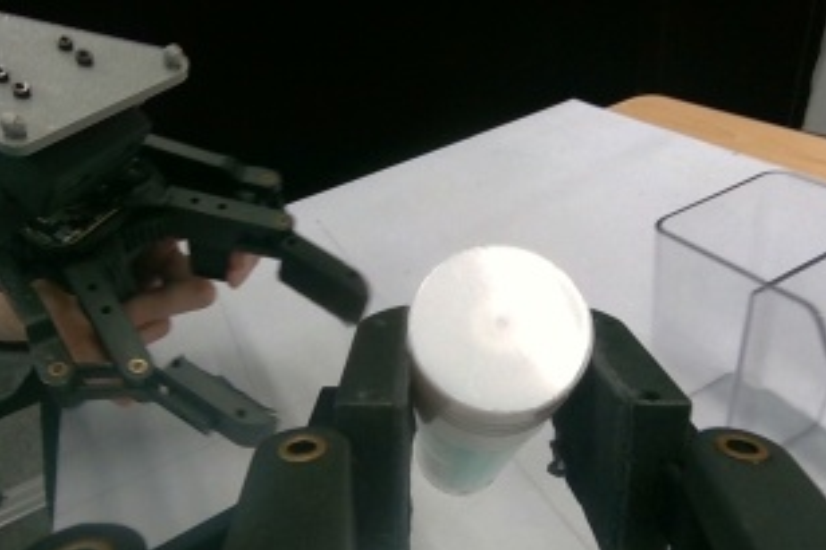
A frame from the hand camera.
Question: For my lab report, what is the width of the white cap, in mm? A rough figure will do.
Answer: 26

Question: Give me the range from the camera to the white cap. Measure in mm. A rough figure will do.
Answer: 86

